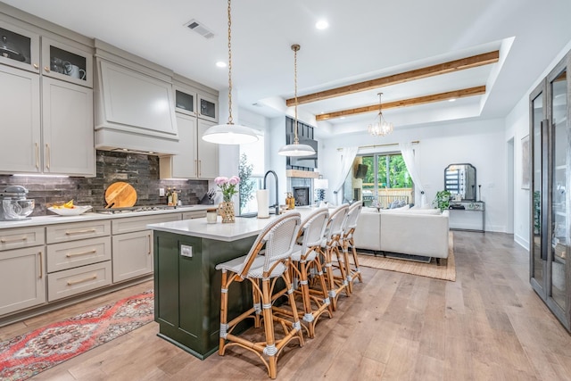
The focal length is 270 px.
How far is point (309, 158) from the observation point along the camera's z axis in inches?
292

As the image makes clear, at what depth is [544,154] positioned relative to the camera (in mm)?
2754

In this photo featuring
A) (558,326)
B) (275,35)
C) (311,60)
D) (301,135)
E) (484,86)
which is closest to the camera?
(558,326)

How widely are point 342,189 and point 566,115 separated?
663 cm

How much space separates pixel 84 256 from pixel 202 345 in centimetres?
181

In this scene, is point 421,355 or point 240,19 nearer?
point 421,355

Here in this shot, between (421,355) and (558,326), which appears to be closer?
(421,355)

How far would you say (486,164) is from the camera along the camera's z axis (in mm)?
6855

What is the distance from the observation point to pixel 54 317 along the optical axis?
2.55m

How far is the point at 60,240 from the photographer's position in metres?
2.66

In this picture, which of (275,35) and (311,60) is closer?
(275,35)

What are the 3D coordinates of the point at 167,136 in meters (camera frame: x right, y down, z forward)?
(-1.65, -0.75, 3.83)

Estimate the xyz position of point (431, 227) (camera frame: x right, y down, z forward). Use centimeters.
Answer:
(215, 55, 405)

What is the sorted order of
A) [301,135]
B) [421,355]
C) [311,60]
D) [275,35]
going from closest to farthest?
[421,355] < [275,35] < [311,60] < [301,135]

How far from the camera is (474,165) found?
700 centimetres

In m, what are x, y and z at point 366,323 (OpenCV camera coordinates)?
(0.70, 1.15, 2.38)

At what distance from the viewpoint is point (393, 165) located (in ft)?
26.7

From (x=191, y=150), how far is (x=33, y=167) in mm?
1958

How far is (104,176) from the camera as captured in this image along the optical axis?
3.54 meters

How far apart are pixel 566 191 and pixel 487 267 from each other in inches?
79.4

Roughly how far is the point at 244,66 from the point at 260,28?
0.94 meters

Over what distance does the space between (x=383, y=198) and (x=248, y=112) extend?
4.81 meters

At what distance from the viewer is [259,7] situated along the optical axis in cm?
259
